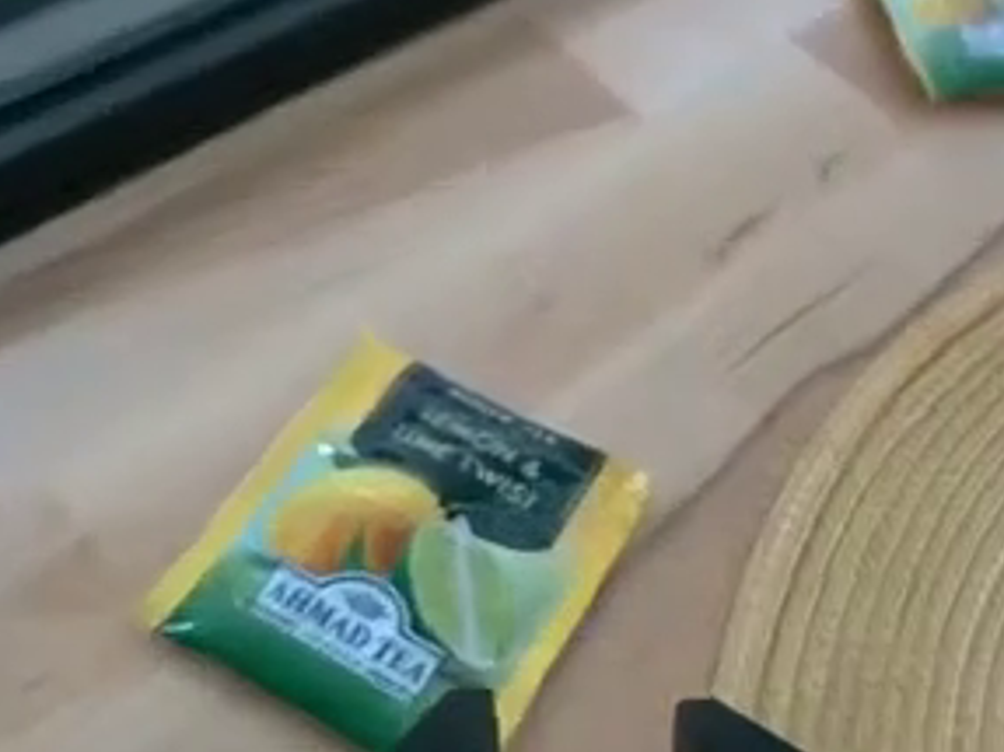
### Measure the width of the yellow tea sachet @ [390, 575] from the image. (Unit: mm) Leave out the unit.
66

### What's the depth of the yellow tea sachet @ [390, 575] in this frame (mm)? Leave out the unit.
202

